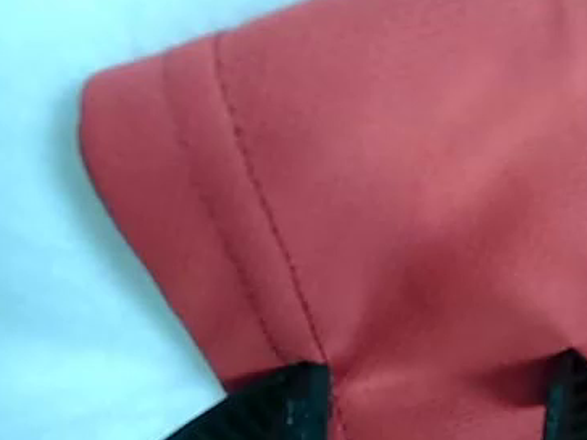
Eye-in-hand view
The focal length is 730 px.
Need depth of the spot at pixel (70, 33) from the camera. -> About 4.5in.
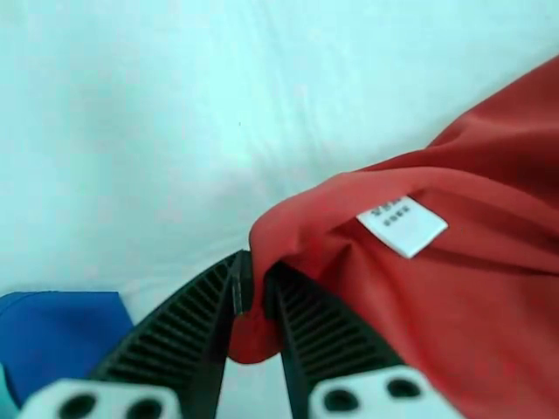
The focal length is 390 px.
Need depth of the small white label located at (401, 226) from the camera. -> About 5.3in.
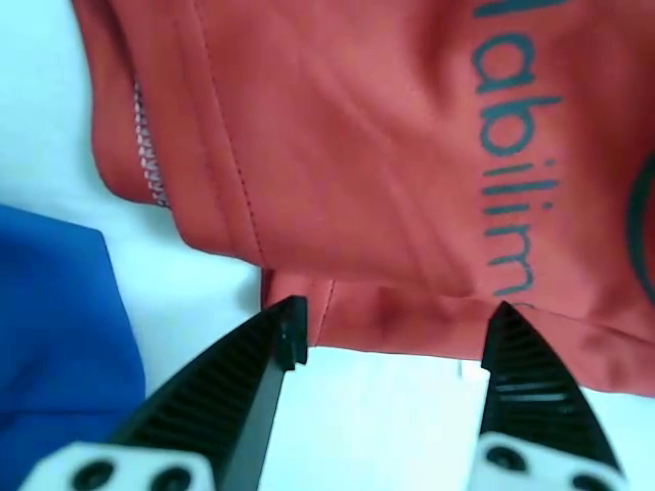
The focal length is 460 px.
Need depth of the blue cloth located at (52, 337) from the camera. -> About 5.4in.
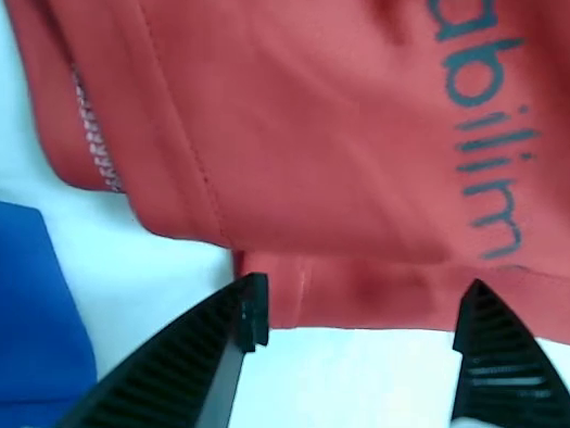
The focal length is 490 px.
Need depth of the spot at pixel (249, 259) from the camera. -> About 5.6in.
